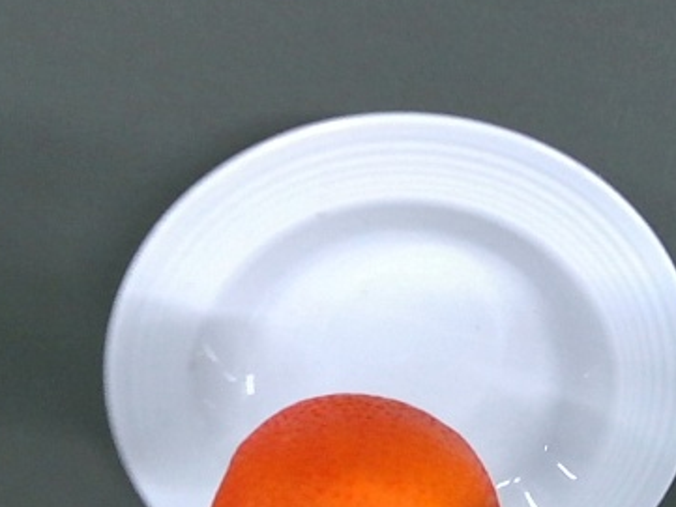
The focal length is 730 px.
- closer to camera (the spot at pixel (412, 496) vs the spot at pixel (440, 348)): the spot at pixel (412, 496)
- depth of the spot at pixel (545, 386): 27.8 centimeters
- distance from camera to the spot at pixel (212, 330): 27.3 centimeters
- viewer distance to the spot at pixel (225, 141): 27.4 centimeters
- the spot at pixel (536, 281) distance to camera: 26.2 centimeters
- the spot at pixel (42, 165) depth estimate: 28.2 centimeters
- Euclidean distance the spot at pixel (536, 281) to the spot at pixel (225, 141): 12.5 centimeters
